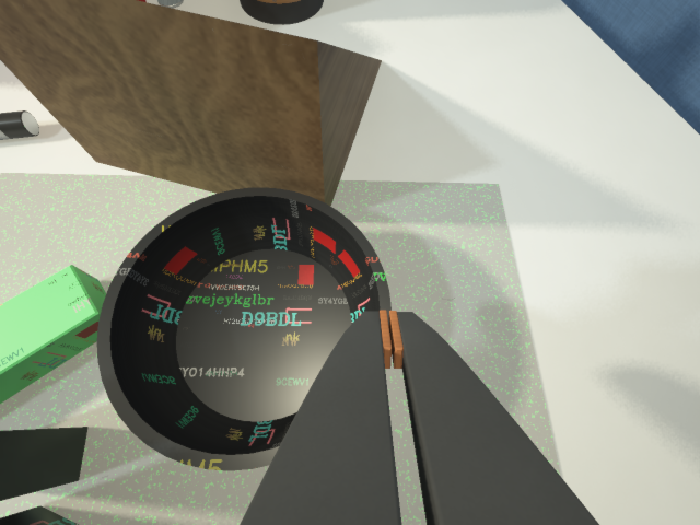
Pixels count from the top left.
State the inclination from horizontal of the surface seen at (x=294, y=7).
Approximately 89°
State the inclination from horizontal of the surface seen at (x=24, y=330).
Approximately 0°
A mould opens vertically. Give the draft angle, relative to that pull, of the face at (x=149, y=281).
Approximately 9°
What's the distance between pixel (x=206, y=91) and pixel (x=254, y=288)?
Approximately 9.0cm
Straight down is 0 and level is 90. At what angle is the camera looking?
Approximately 24°
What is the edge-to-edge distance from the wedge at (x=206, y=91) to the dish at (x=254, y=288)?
Approximately 1.0cm
